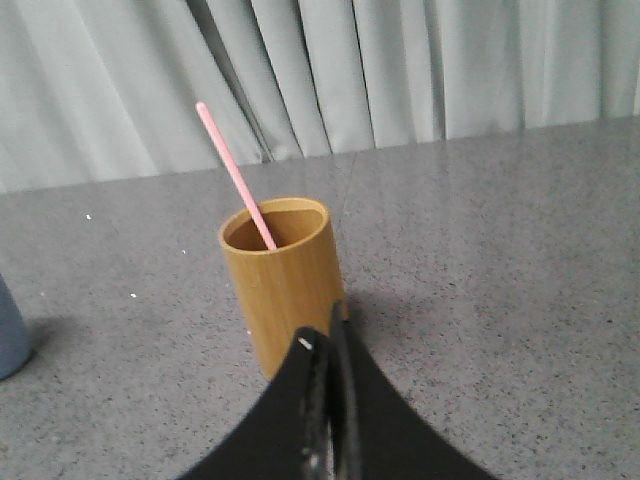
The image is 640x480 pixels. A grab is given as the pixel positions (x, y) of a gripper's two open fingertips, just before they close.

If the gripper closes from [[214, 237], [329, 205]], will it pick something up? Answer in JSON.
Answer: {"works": true}

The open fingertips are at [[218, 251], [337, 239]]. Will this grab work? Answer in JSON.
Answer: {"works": true}

